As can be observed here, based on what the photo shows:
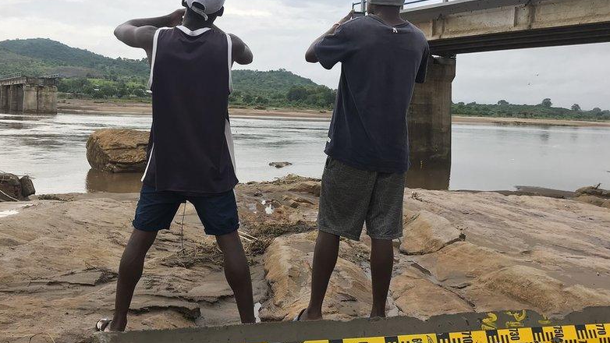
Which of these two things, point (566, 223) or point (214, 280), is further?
point (566, 223)

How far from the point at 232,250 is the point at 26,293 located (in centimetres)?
162

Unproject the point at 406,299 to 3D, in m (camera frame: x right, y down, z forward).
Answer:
(0.67, 0.85, 3.41)

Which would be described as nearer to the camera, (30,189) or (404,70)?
(404,70)

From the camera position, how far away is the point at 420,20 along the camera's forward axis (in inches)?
738

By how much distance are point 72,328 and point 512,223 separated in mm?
4861

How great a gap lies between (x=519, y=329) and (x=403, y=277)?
158 cm

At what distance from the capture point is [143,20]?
2562 mm

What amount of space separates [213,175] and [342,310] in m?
1.23

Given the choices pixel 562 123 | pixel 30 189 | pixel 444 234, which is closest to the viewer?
pixel 444 234

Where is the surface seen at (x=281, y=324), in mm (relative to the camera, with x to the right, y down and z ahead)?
(-96, 614, 2047)

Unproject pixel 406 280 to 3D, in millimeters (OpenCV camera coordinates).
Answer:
(738, 796, 3771)

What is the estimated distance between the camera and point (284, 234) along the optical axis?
5166mm

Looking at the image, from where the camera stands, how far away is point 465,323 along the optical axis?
7.37ft

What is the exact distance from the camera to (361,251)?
4496 millimetres

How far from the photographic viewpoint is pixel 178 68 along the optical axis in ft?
7.30

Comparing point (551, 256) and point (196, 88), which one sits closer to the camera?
point (196, 88)

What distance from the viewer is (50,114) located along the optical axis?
4431 centimetres

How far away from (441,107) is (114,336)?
66.4 feet

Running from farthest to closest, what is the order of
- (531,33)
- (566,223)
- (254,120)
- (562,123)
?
1. (562,123)
2. (254,120)
3. (531,33)
4. (566,223)

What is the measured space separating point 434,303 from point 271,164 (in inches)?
481

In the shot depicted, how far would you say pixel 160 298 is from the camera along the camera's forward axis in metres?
3.20

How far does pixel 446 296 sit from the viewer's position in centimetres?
344
